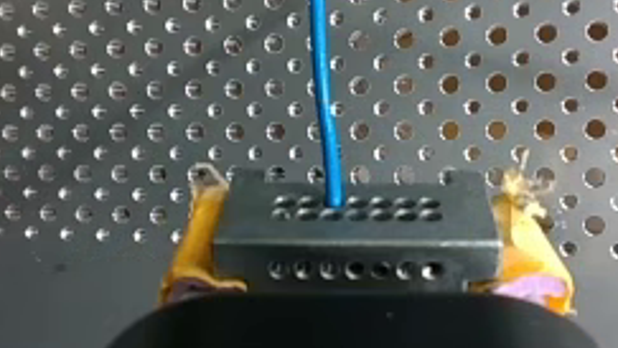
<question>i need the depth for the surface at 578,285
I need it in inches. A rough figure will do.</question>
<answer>Roughly 12in</answer>
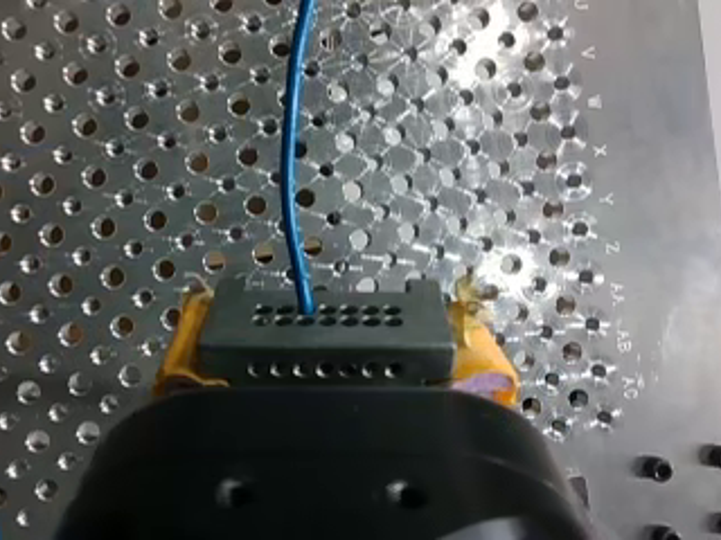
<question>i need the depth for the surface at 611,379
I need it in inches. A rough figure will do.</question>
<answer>Roughly 12in</answer>
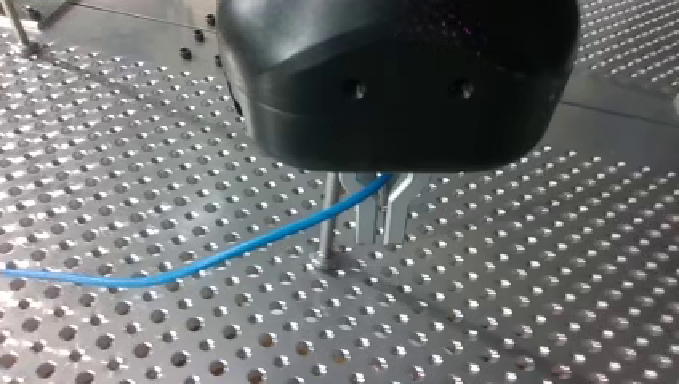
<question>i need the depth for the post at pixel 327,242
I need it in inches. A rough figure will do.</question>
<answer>Roughly 11in</answer>
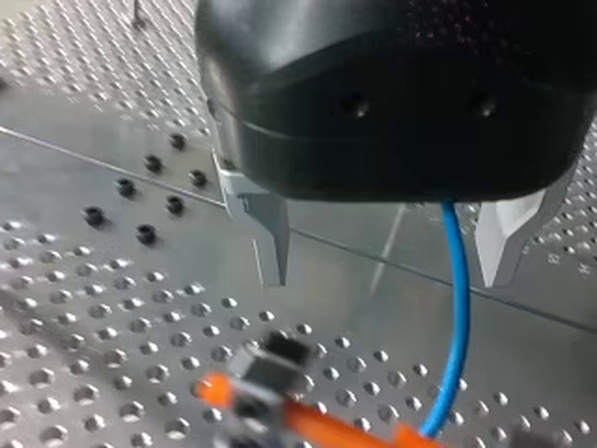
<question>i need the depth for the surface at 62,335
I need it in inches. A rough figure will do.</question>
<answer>Roughly 10in</answer>
